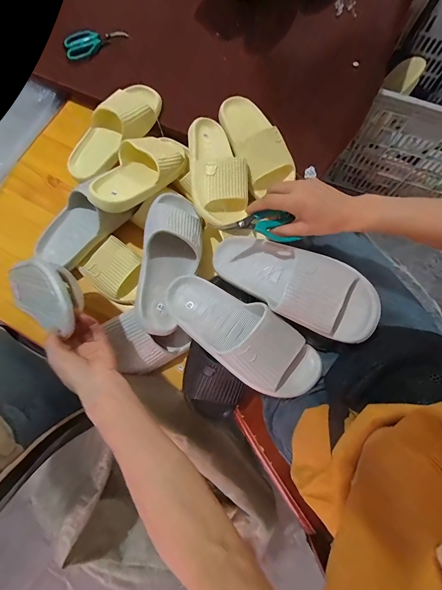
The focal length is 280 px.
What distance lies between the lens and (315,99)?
872mm

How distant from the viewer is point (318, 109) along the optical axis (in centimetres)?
90.1

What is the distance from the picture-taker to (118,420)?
0.32 m

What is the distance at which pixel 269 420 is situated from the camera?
494 mm

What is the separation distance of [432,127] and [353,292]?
31.01 inches

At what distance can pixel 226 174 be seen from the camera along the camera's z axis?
1.679ft

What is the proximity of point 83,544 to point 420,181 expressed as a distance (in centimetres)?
149.1

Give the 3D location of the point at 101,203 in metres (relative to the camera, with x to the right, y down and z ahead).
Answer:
(-0.209, -0.159, 0.491)

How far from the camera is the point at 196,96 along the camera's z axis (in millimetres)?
1101

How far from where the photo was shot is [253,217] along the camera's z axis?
1.393 feet

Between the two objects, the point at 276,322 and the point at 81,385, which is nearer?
the point at 81,385

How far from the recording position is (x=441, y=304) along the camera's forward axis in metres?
1.08

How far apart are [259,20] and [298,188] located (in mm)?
833

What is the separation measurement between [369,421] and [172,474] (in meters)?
0.24

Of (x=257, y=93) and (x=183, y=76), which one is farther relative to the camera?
(x=183, y=76)

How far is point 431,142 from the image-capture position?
2.871 feet

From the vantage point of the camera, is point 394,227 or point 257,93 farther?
point 257,93

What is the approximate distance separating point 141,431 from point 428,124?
43.19 inches

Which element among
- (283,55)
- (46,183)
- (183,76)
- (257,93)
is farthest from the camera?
(183,76)

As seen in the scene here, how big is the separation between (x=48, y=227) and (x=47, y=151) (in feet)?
0.82

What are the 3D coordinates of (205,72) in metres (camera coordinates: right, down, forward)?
(-0.058, -0.805, 1.018)

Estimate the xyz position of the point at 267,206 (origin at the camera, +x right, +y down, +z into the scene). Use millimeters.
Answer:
(67, -128, 406)

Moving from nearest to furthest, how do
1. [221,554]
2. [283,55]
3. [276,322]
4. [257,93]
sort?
[221,554], [276,322], [283,55], [257,93]
